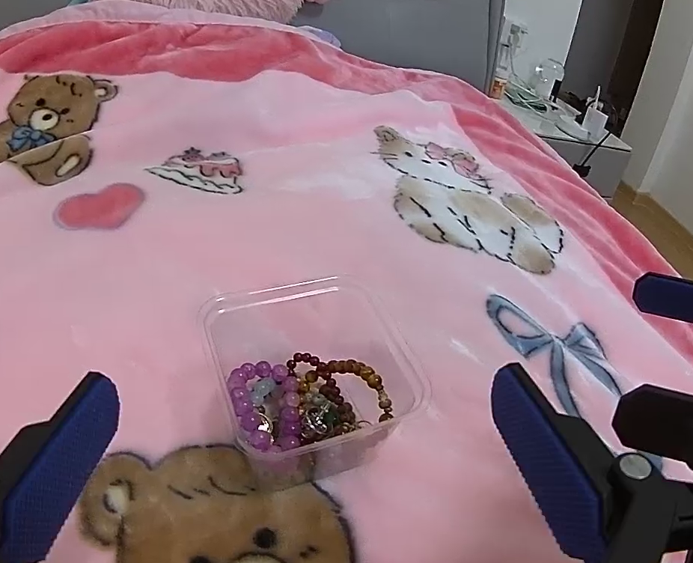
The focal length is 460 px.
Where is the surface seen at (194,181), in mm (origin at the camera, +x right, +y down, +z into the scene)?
(-145, -95, 417)

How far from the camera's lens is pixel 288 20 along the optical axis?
73.4cm

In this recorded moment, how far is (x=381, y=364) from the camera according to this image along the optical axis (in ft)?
0.989

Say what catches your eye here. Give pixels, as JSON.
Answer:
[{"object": "clear tub", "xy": [315, 304]}]

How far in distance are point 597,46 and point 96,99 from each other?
4.059m

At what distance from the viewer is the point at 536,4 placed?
1.127m

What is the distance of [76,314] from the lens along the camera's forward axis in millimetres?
270

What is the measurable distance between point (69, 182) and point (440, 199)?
378 millimetres

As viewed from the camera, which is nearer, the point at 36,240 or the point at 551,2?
the point at 36,240

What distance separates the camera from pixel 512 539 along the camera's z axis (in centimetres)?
22.0

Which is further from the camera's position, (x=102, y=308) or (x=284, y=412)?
(x=102, y=308)

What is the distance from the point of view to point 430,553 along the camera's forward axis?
211mm

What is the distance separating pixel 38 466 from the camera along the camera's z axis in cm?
6.8

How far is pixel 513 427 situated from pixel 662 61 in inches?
95.36

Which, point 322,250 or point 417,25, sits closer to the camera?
point 322,250

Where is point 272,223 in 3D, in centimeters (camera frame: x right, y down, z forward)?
(-6.3, -5.0, 38.9)

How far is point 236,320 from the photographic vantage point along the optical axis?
30.6cm

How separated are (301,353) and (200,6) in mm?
623
